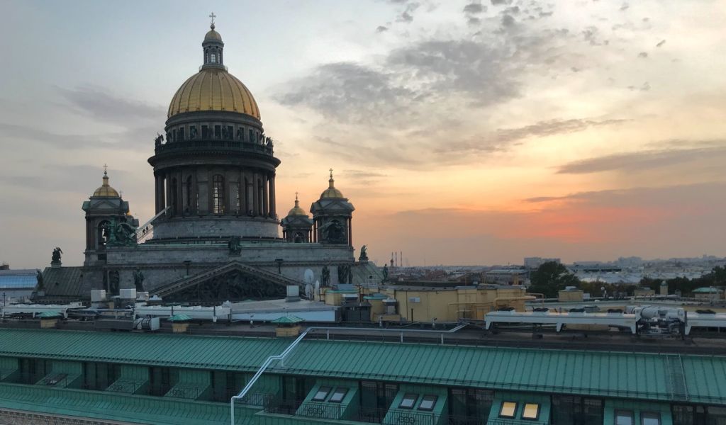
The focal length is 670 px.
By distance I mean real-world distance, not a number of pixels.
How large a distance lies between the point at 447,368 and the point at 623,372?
5.92m

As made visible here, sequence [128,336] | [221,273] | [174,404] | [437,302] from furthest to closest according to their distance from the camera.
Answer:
1. [221,273]
2. [437,302]
3. [128,336]
4. [174,404]

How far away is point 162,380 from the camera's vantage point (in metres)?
28.7

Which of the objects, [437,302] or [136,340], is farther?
[437,302]

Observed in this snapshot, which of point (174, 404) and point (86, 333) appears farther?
point (86, 333)

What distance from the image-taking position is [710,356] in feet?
71.4

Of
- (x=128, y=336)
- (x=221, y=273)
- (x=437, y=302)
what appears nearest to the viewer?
(x=128, y=336)

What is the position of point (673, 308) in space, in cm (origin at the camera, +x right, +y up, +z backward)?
(1353, -418, -2917)

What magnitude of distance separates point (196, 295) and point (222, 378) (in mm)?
49508

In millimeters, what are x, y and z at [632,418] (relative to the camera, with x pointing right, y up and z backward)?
(8306, -6364, -20641)

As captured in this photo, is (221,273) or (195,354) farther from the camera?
(221,273)

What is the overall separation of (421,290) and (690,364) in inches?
815

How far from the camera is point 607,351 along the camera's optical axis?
23172 mm

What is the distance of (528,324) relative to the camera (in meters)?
31.7

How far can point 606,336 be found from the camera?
27.3m

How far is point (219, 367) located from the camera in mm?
27406

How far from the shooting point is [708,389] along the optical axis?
20438 mm

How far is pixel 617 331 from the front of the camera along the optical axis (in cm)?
2850

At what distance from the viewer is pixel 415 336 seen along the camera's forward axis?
93.4 feet

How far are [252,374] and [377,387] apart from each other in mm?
5328

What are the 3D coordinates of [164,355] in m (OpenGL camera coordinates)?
(-8.62, -6.25, -29.17)

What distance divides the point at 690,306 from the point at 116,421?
41.3 metres

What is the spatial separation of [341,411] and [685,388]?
11.4 m
